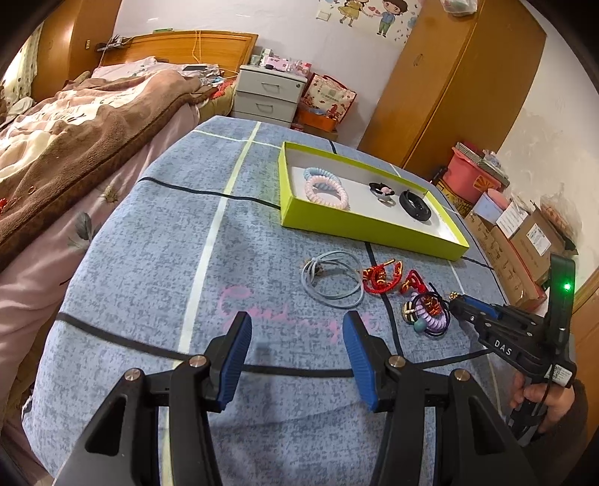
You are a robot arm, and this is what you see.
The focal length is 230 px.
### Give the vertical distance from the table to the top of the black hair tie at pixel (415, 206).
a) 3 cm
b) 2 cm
b

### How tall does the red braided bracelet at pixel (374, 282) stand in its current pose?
2 cm

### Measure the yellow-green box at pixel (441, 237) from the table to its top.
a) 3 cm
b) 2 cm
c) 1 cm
a

